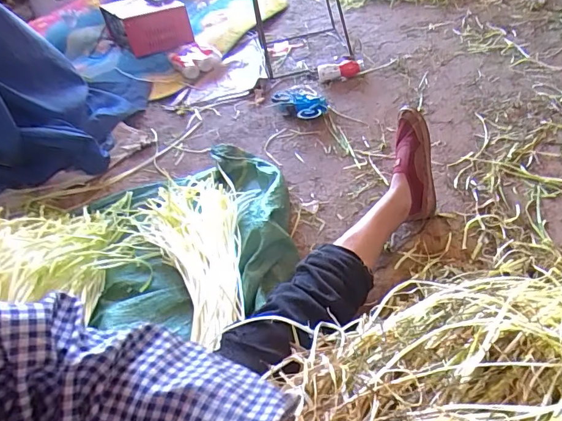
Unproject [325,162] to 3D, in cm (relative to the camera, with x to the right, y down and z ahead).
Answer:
(12.0, -12.4, 110.7)

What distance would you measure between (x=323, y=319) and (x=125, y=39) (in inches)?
63.47

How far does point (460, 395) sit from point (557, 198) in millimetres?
600

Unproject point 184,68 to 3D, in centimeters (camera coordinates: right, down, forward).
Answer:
(-33.3, -51.4, 161.6)

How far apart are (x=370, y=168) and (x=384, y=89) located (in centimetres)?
39.6

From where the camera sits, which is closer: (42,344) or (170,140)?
(42,344)

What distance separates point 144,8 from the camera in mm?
1770

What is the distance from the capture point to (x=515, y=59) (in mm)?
1299

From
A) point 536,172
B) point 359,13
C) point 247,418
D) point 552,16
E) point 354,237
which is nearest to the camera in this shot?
point 247,418

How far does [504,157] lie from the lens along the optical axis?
950 millimetres

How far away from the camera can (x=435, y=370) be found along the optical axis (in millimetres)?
476

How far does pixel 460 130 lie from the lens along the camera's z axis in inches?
42.62

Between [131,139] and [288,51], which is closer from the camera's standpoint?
[131,139]

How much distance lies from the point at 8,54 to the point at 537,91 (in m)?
1.42

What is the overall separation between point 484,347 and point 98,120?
129.1cm

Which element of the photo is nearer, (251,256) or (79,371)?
(79,371)

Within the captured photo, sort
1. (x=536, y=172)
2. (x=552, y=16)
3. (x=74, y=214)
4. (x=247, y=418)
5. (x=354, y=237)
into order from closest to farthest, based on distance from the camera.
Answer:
1. (x=247, y=418)
2. (x=354, y=237)
3. (x=536, y=172)
4. (x=74, y=214)
5. (x=552, y=16)

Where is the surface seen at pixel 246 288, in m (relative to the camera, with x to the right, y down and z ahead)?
(-0.056, 0.141, 0.812)

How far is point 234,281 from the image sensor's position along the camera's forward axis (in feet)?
2.68

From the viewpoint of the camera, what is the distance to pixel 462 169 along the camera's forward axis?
37.64 inches

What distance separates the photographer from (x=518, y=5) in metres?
1.65

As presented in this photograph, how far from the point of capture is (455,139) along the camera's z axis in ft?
3.46

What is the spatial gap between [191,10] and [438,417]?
2201 millimetres
